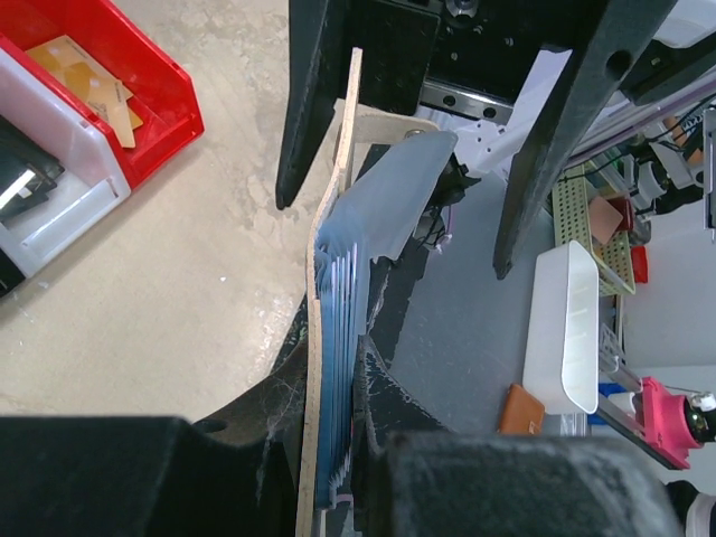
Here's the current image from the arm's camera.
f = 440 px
Estimate the camera's range to the point at (303, 510). I need it in cm.
Answer: Somewhere near 9 cm.
Estimate the camera's range to the point at (43, 312). I need it in cm.
Answer: Somewhere near 38 cm.
Estimate the camera's range to the point at (294, 91). I need it in cm.
Answer: Somewhere near 16 cm.
